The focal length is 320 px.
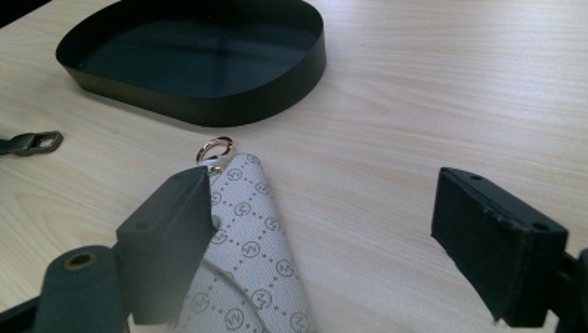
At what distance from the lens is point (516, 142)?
19.6cm

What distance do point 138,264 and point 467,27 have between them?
31.7 cm

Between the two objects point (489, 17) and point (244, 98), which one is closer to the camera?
point (244, 98)

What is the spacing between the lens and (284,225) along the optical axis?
0.186 metres

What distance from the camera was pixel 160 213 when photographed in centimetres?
7.1

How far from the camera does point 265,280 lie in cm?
13.9

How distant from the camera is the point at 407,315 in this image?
5.75 inches

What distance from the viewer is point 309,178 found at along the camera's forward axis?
0.205m

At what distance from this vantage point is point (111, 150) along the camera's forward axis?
25.5 cm

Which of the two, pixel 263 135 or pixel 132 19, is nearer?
pixel 263 135

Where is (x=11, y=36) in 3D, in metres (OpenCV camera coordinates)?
(-0.405, -0.186, 0.456)

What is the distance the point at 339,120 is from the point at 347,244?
0.097m

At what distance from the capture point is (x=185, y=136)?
25.1cm

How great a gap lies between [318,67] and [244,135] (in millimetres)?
82

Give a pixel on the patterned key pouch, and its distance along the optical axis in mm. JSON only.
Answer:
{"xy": [250, 261], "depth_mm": 146}

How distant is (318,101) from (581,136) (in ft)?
0.548

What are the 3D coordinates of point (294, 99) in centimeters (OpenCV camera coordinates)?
(0.1, -5.2, 25.0)

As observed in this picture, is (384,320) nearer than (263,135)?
Yes
